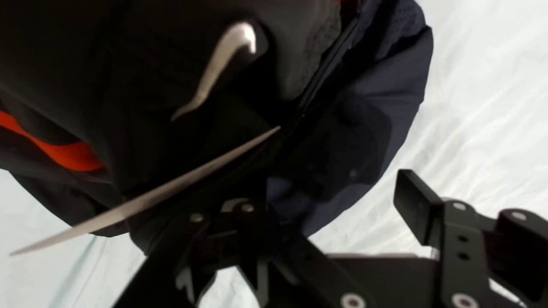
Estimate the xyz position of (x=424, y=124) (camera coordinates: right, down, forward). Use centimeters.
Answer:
(18.3, -3.7, 38.6)

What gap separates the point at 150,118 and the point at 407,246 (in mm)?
494

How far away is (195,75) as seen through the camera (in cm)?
10.9

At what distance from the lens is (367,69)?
0.499 ft

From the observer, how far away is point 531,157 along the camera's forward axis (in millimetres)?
481

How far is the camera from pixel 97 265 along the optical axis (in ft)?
1.228

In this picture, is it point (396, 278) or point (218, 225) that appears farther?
point (218, 225)

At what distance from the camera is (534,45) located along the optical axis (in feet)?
1.232

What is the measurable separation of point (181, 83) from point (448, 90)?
1.168ft

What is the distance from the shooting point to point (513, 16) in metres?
0.346

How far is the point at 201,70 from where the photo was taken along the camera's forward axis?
0.108 metres

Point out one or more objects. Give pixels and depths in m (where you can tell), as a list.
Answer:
- navy cap (372, 107)
- bed (483, 107): 0.401 m

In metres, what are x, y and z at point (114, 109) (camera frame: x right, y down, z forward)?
(-0.060, -0.017, 0.117)

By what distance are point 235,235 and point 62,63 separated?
0.085 metres

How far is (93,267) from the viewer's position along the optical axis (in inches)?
14.71

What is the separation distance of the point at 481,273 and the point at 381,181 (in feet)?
1.131

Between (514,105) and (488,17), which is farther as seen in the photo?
(514,105)

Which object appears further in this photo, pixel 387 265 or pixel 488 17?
pixel 488 17
